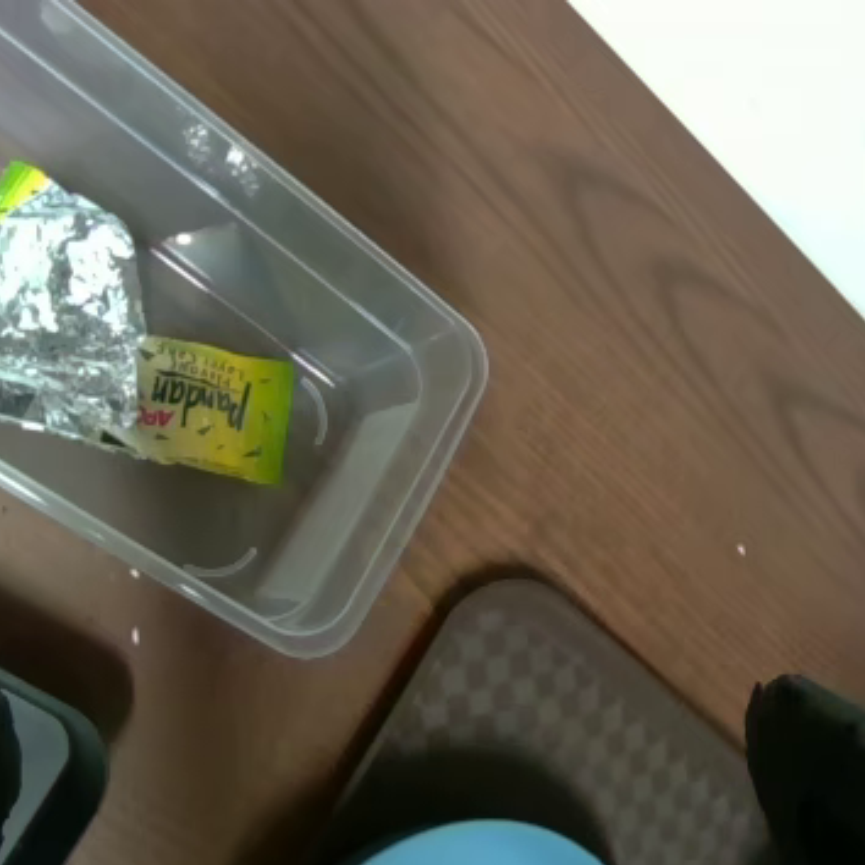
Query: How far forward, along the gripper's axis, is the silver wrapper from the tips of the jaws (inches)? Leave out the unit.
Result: 8.3
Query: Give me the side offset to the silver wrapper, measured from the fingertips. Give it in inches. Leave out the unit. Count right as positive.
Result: -4.6
